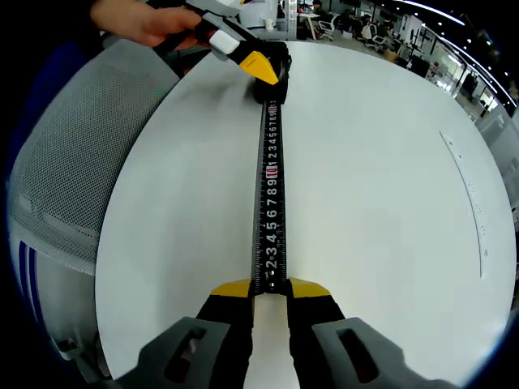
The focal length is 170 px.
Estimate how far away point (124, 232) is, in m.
0.15
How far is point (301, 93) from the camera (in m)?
0.23
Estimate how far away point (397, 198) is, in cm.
14.9
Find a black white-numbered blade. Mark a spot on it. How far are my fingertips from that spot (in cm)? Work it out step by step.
Where the fingertips would meet: pixel (271, 277), depth ≈ 12.5 cm
Black white-numbered blade: pixel (269, 243), depth ≈ 12.1 cm
Forward = object depth - fingertip depth = 12.1 - 12.5 = -0.4 cm
Right of the fingertips ≈ -0.1 cm
Down from the fingertips ≈ -3.0 cm
Straight-line distance = √(forward² + right² + down²) = √((-0.4)² + (-0.1)² + (-3.0)²) = 3.0 cm
